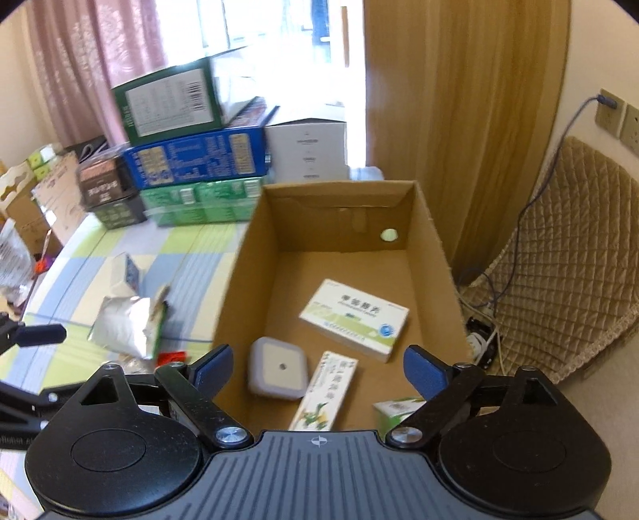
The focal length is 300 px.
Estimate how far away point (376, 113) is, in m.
0.563
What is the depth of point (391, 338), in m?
0.344
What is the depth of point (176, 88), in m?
0.357
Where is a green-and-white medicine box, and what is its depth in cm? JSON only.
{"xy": [364, 322], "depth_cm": 36.2}
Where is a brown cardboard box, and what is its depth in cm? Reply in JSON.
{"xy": [307, 233], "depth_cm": 45.3}
